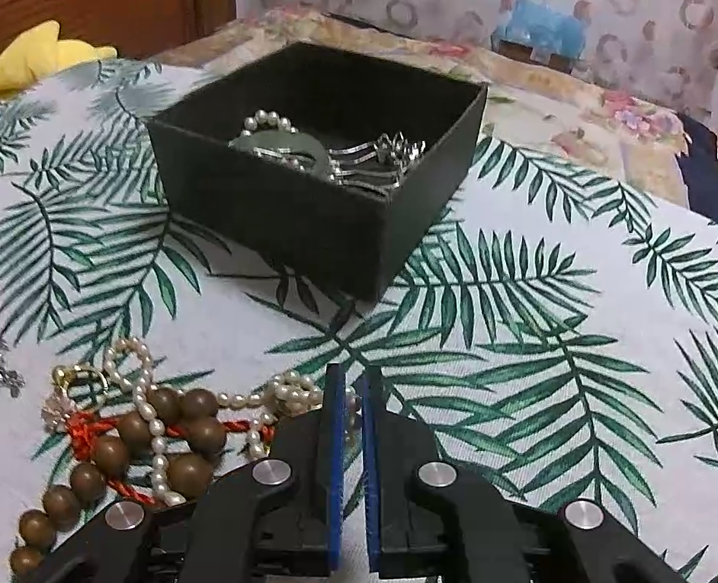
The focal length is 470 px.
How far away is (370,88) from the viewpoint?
264 mm

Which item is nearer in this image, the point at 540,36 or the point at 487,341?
the point at 487,341

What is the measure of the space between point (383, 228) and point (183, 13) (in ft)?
4.517

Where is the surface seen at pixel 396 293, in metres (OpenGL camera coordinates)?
(0.017, -0.001, -0.207)

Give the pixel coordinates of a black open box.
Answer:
(324, 177)

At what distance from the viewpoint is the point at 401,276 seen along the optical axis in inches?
8.46

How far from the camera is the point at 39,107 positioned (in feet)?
1.089

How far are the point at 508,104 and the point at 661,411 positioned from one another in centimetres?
101.0

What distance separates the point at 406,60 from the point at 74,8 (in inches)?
34.59

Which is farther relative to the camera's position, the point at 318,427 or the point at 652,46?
the point at 652,46

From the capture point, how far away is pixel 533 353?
0.618 feet

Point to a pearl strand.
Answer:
(280, 394)

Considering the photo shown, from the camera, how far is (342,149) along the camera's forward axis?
0.280 meters

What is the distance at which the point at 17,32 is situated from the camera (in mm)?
694

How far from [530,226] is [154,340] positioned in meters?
0.198

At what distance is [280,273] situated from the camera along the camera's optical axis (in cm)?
21.2

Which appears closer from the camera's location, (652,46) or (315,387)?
(315,387)

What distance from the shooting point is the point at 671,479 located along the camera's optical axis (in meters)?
0.147

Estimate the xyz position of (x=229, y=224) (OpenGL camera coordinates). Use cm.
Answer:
(-6.1, 3.1, -21.6)
